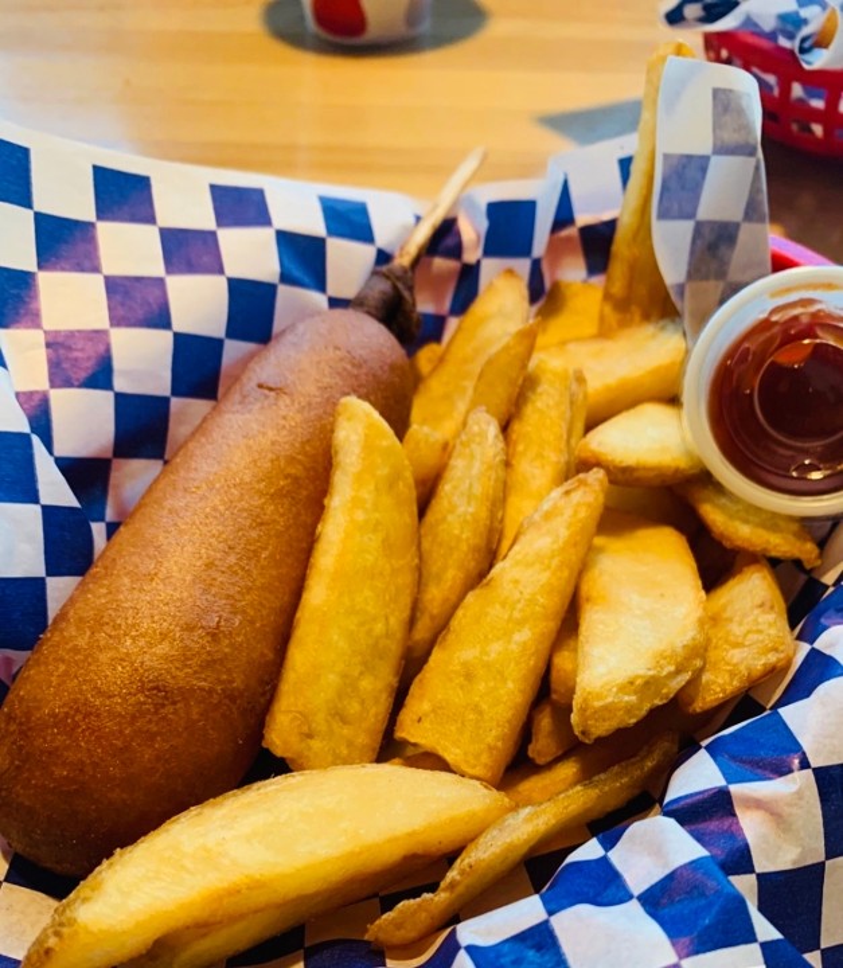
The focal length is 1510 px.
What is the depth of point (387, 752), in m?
0.320
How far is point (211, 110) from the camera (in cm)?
52.8
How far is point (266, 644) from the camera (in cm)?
31.8
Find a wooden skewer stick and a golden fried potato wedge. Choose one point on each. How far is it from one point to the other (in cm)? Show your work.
Wooden skewer stick: pixel (399, 269), depth ≈ 39.9 cm
Golden fried potato wedge: pixel (350, 604), depth ≈ 30.6 cm
Gap across the image ≈ 8.2 cm
Depth gap = 39.9 - 30.6 = 9.3 cm
Total distance = √(gap across the image² + depth gap²) = √(8.2² + 9.3²) = 12.4 cm
